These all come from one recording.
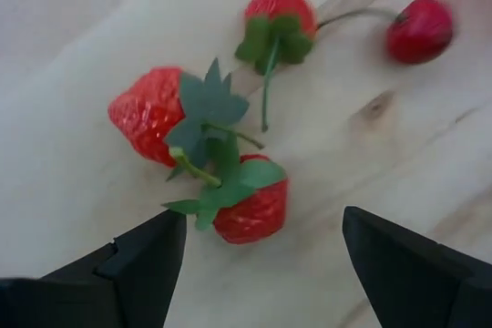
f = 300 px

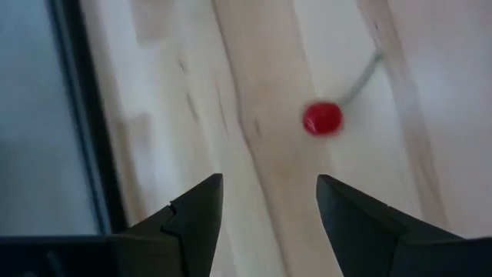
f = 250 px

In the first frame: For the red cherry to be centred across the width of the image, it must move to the left.
